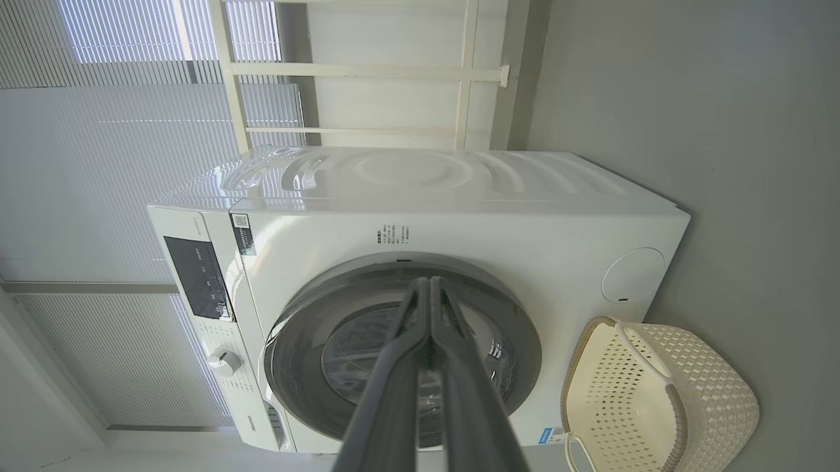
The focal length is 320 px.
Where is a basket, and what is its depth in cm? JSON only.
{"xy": [660, 405], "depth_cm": 53.3}
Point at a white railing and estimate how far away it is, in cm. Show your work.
Pixel: (464, 74)
Edge pixels: (222, 76), (508, 71)
Span in the image = √((508 − 222)² + (76 − 71)²) = 286 px
Actual span ≈ 86.8 cm
Depth = focal length × actual span ÷ span in the image = 320 × 86.8 ÷ 286 = 97.1 cm
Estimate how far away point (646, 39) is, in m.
0.551
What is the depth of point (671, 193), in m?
0.503
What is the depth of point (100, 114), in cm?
106.2
